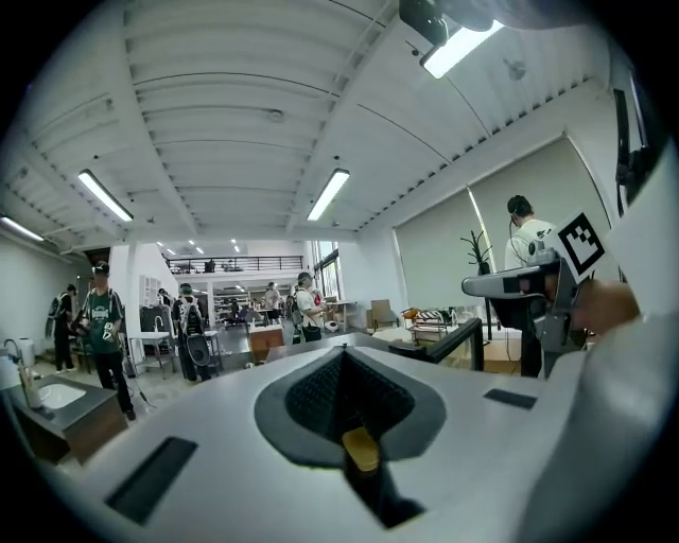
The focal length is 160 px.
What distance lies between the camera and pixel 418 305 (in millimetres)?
2924

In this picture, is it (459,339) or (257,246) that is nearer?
(459,339)

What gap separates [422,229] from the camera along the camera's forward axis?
9.116ft

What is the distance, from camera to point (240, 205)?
2.312 m

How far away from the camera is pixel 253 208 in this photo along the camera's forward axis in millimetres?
2490

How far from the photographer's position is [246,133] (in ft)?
3.821

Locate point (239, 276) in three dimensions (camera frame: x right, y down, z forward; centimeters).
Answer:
(-274.7, 20.0, 390.5)

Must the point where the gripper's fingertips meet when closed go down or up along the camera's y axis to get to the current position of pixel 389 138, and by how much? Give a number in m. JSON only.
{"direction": "up", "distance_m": 1.554}

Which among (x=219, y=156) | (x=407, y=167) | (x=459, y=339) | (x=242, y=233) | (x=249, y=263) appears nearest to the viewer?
(x=459, y=339)

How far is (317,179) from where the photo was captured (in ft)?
6.831

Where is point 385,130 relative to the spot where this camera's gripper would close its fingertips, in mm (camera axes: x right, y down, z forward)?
(478, -1559, 1280)

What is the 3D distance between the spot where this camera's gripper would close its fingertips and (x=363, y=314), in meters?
4.163

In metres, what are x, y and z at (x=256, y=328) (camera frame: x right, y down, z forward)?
(-1.531, 1.077, 2.603)

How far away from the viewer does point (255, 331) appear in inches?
95.82

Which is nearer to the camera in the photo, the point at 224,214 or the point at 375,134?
the point at 375,134

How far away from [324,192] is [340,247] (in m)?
3.115

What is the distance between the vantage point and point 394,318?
10.690 ft

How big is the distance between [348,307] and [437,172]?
3.661 meters

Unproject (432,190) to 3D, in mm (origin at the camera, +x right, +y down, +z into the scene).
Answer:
(1543, -1330, 2333)

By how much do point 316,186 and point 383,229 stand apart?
6.025ft

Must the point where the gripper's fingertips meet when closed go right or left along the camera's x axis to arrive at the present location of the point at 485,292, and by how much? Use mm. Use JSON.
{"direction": "right", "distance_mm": 177}

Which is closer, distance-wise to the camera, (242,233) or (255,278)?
(242,233)

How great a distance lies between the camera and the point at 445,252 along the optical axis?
243.8 cm

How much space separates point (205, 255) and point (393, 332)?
4962 millimetres

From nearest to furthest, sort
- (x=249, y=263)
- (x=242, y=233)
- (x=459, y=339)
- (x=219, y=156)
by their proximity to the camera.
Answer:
(x=459, y=339), (x=219, y=156), (x=242, y=233), (x=249, y=263)

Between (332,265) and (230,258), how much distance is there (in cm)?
306.9

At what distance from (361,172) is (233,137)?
5.382ft
